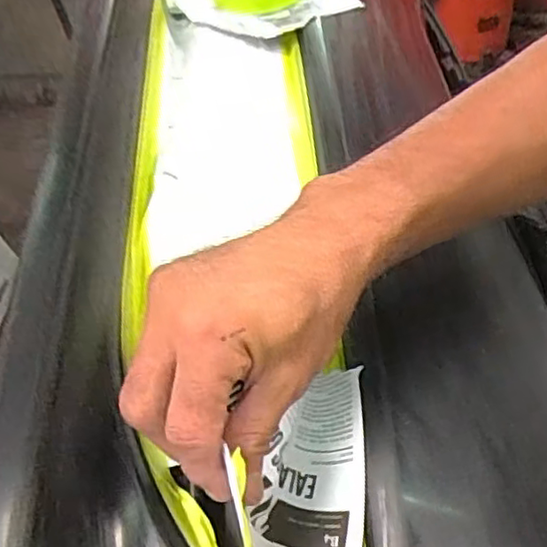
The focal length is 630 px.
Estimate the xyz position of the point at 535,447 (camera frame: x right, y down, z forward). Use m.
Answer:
(0.175, 0.115, 0.385)

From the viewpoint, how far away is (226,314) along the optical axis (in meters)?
0.283

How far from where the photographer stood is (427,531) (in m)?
0.325

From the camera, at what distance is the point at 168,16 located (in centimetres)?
71.9

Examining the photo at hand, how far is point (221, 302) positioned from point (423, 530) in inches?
6.67

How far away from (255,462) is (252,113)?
0.471 metres

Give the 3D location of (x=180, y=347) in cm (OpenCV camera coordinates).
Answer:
(-3.7, 3.4, 28.0)

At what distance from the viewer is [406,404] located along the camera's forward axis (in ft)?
1.235

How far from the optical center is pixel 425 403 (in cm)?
38.2

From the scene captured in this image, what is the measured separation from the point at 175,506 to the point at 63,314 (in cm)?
14.2

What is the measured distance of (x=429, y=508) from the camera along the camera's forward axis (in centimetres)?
33.5

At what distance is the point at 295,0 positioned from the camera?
694mm

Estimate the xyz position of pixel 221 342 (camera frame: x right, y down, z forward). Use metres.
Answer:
(-0.020, 0.032, 0.280)

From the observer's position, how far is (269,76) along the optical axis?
2.262 feet

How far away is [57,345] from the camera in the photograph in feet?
1.387
